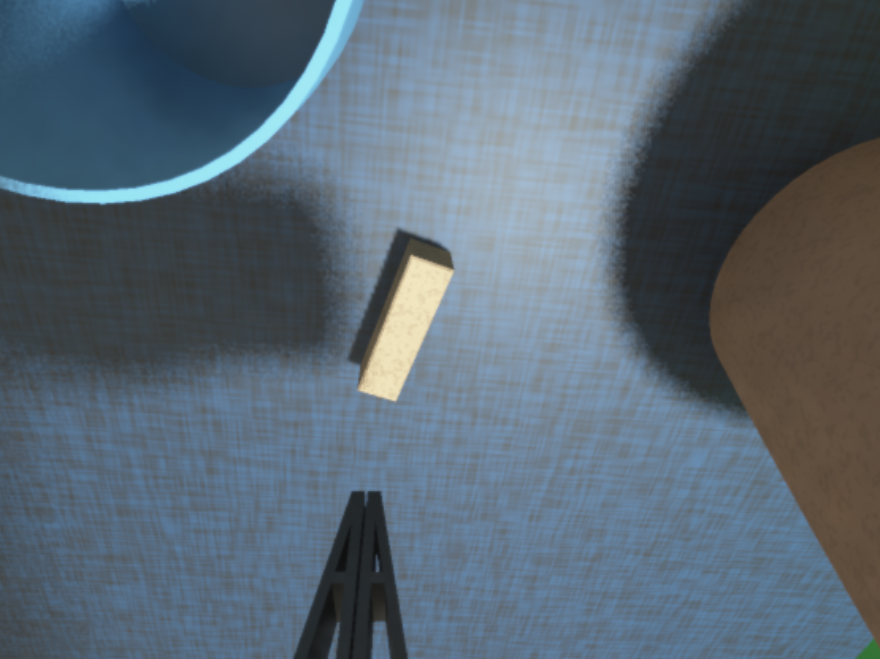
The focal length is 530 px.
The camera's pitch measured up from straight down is 30 degrees.
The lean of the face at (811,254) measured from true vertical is 10 degrees.
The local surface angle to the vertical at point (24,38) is 4 degrees.
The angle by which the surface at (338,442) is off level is 0 degrees.
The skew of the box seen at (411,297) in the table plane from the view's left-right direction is 68 degrees.
